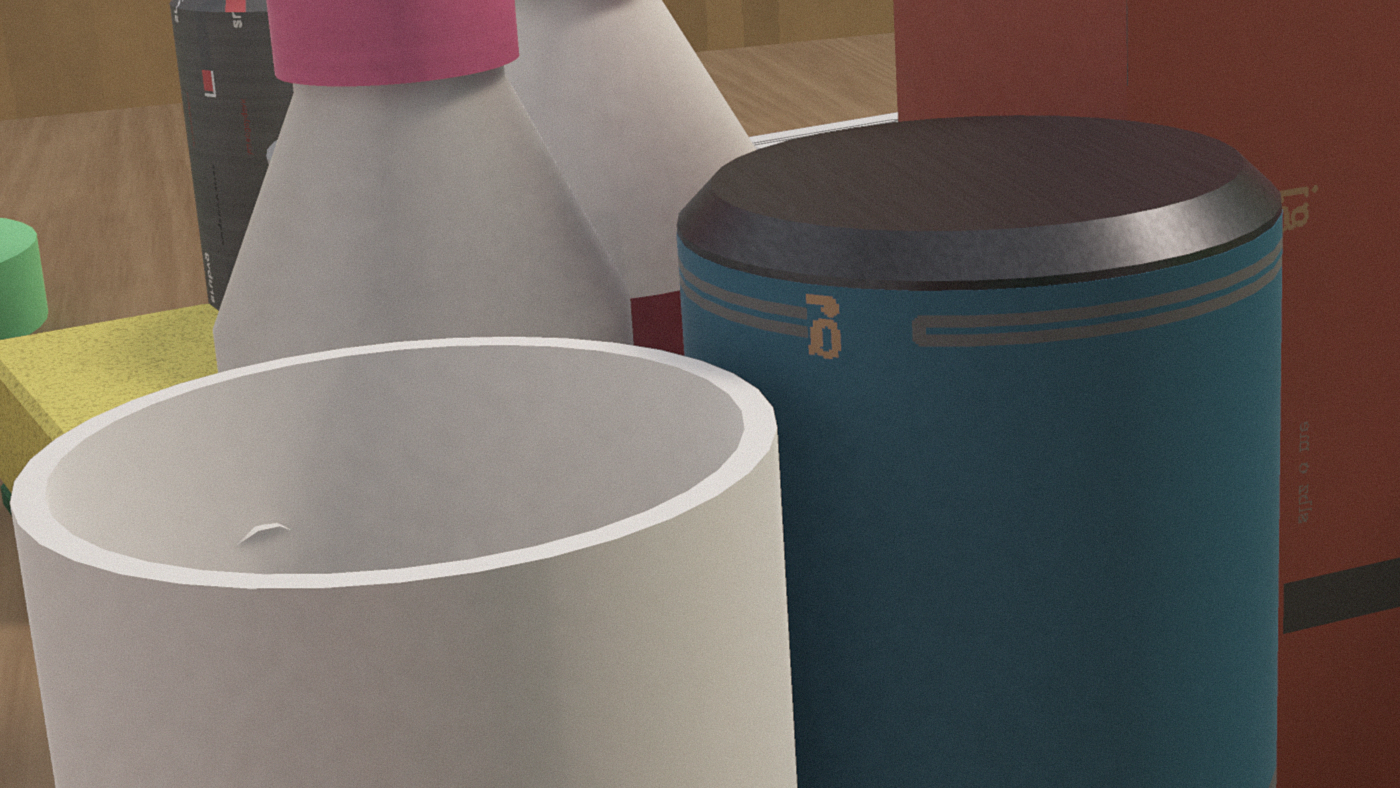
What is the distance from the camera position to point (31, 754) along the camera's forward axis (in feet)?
1.369

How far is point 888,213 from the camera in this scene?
24.2 centimetres

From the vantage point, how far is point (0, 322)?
67.7 centimetres

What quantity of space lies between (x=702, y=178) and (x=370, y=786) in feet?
0.593

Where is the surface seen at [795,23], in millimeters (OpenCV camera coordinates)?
(156, -604, 3861)

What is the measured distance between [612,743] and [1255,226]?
0.090 m

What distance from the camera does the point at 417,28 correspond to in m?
0.276

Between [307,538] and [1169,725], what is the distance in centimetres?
9.4

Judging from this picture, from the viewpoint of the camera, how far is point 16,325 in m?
0.684

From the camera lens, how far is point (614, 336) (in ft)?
0.958

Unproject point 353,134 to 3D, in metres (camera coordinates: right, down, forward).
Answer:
(-0.041, -0.031, 0.280)

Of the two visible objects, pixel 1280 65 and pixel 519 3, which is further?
pixel 519 3

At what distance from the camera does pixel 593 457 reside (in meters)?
0.255

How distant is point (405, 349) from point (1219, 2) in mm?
110

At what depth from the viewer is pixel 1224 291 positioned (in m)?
0.239

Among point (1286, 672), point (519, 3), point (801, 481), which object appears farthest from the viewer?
point (519, 3)

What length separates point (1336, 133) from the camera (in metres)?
0.301

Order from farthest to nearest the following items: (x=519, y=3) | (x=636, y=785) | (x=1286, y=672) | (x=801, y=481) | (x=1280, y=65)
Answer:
(x=519, y=3), (x=1286, y=672), (x=1280, y=65), (x=801, y=481), (x=636, y=785)

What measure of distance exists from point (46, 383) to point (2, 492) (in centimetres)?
5.3

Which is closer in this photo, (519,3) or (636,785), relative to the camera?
(636,785)

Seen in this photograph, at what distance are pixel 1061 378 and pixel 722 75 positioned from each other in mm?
814

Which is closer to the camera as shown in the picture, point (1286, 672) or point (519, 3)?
point (1286, 672)

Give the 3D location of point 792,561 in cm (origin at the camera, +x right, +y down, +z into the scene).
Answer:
(1.0, 1.8, 24.8)
